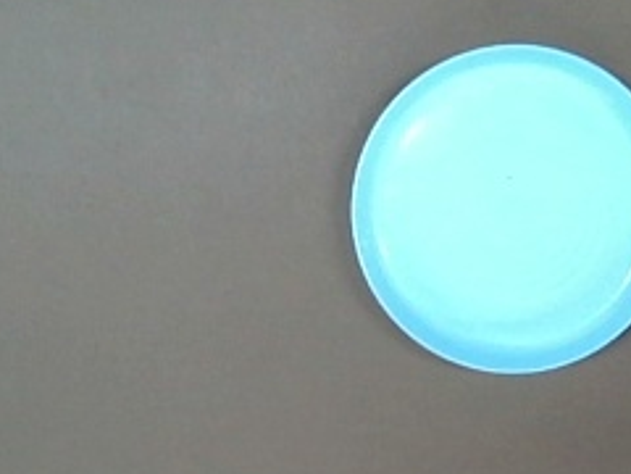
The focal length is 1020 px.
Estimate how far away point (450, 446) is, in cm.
62.6
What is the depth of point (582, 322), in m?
0.602
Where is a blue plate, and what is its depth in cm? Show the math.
Location: (514, 188)
Edge pixels: (515, 46), (515, 372)
Size in pixels = 372 - 46 = 326 px
Physical size ≈ 18.6 cm
Distance from the camera = focal length × physical size / size in pixels = 1020 × 18.6 / 326 = 58.2 cm
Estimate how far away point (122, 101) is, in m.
0.593
